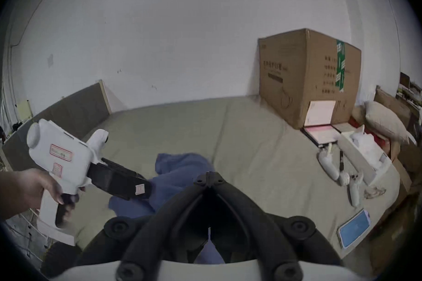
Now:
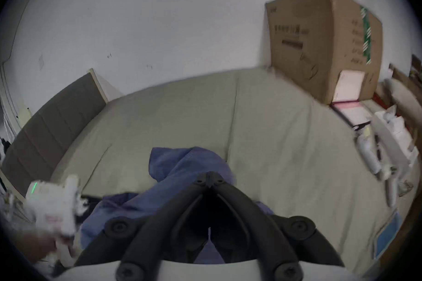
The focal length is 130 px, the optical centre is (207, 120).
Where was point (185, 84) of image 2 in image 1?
[184, 106]
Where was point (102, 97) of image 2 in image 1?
[107, 108]
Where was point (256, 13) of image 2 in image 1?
[249, 49]
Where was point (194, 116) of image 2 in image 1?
[191, 133]
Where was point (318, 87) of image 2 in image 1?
[292, 115]
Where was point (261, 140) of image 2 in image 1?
[239, 152]
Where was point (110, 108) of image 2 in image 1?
[114, 118]
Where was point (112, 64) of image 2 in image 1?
[120, 79]
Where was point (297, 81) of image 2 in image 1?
[277, 109]
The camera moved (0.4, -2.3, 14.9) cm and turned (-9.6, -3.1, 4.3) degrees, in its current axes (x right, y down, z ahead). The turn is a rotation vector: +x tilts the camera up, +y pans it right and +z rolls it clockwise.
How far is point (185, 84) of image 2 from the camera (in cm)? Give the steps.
Same point in image 1: (184, 106)
Lens distortion: small
With the camera's turn undone = (184, 106) rotated by (9.6, 3.1, -4.3) degrees = (189, 85)
Disparity in x = 189 - 185 = 4 px, too small to triangulate
Estimated depth ~ 81.4 cm
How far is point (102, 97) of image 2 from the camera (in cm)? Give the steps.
Same point in image 1: (107, 108)
Lens distortion: too large to triangulate
Estimated depth ~ 97.1 cm
